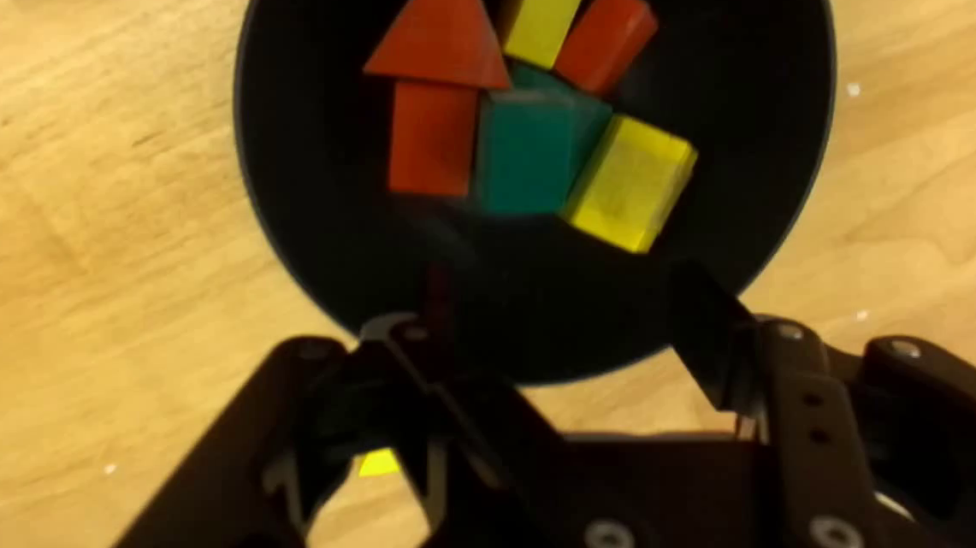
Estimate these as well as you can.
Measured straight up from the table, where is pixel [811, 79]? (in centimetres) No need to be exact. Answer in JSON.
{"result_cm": 6}
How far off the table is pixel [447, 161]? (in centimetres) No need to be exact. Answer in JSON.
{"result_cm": 4}
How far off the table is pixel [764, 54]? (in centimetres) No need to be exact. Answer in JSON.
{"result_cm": 5}
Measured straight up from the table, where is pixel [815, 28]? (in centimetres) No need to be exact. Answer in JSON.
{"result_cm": 6}
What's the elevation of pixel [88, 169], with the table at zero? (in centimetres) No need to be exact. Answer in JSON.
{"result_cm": 0}
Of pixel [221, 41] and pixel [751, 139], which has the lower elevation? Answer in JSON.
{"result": "pixel [221, 41]"}
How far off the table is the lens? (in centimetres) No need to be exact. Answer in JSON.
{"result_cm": 24}
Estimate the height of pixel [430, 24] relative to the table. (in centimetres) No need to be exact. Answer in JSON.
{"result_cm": 4}
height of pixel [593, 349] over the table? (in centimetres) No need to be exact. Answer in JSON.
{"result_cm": 6}
